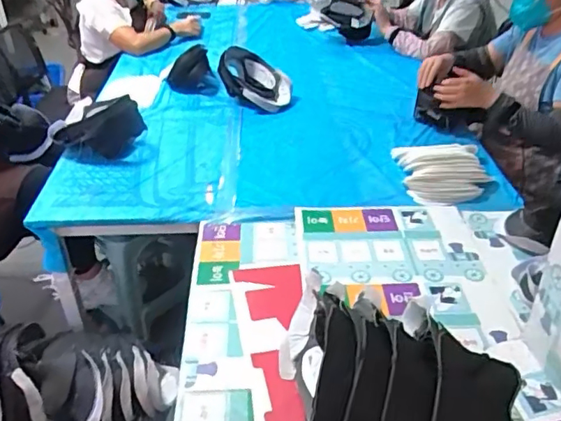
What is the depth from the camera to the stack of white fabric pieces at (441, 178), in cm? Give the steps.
Edge pixels: (403, 183), (491, 178)
Actual size across the view ≈ 22.8 cm
Size in pixels = √((491 - 403)² + (183 - 178)²) = 88 px
Focal length ≈ 550 px
Depth = focal length × actual size / size in pixels = 550 × 22.8 / 88 = 142.5 cm
